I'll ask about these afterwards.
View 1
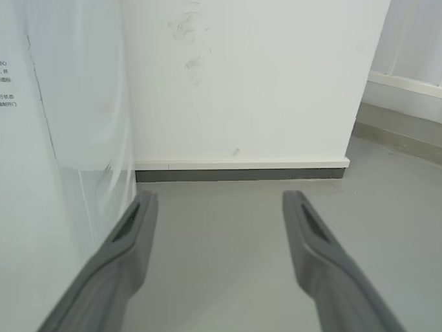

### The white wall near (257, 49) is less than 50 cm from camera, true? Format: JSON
{"answer": false}

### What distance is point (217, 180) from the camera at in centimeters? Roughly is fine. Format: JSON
{"answer_cm": 105}

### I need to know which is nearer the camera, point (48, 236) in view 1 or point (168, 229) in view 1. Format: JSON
{"answer": "point (48, 236) in view 1"}

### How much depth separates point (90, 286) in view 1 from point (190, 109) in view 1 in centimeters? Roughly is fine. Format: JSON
{"answer_cm": 86}

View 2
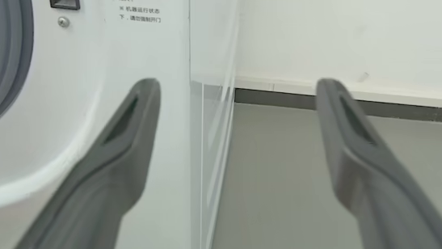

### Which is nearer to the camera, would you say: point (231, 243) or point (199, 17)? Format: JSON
{"answer": "point (199, 17)"}

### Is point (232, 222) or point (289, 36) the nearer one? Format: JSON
{"answer": "point (232, 222)"}

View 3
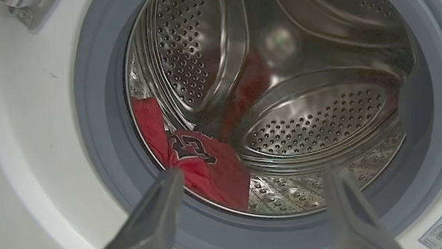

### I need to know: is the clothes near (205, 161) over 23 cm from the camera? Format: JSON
{"answer": true}

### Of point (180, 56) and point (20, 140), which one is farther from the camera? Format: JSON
{"answer": "point (180, 56)"}

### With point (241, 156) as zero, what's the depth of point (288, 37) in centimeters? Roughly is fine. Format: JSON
{"answer_cm": -12}

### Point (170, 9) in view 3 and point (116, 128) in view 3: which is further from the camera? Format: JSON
{"answer": "point (170, 9) in view 3"}

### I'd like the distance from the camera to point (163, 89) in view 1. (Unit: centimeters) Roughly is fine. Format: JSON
{"answer_cm": 90}

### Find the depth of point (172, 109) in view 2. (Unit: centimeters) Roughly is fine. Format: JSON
{"answer_cm": 32}

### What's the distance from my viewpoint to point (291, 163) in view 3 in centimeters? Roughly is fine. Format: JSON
{"answer_cm": 75}

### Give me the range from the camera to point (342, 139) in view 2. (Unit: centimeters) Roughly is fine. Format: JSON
{"answer_cm": 9}

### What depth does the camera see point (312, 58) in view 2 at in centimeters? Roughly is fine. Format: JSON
{"answer_cm": 94}

